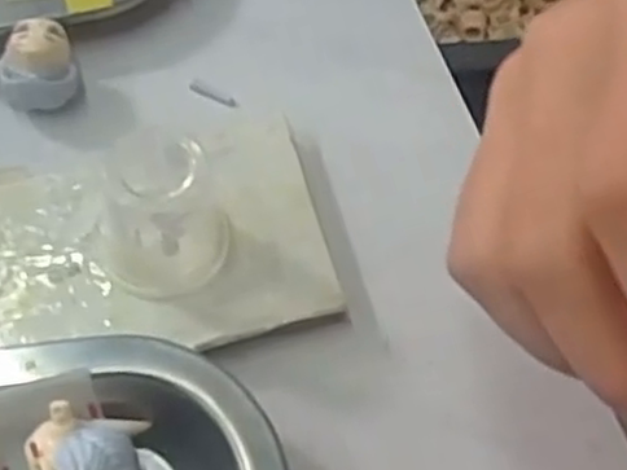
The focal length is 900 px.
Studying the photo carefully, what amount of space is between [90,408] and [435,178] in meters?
0.125

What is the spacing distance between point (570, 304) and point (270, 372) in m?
0.101

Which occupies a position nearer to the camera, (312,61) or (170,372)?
(170,372)

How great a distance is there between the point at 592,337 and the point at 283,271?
0.105 meters

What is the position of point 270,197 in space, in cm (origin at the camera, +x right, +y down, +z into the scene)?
(-1.3, -1.1, 26.5)

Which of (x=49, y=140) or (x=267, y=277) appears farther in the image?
(x=49, y=140)

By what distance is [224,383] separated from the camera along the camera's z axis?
0.725 ft

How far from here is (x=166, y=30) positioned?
0.306 meters

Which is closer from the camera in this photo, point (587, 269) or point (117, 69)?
point (587, 269)

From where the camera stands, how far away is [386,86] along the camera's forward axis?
11.80 inches

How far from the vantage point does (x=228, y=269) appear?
0.250 meters

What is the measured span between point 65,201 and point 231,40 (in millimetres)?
88

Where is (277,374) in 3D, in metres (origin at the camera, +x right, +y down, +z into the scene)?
(-0.010, 0.038, 0.244)

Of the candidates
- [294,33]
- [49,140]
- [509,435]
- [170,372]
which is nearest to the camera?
[170,372]

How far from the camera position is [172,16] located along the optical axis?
31.0cm

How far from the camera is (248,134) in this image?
27.6 cm

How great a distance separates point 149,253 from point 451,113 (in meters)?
0.114

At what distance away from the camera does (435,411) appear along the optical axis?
0.809 feet

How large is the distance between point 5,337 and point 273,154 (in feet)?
0.317

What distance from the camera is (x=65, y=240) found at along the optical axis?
250 millimetres

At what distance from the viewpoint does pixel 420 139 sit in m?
0.287

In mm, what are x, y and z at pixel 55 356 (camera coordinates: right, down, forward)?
(-65, 31, 220)

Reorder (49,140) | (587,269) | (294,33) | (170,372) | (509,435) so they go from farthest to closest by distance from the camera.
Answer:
(294,33), (49,140), (509,435), (170,372), (587,269)
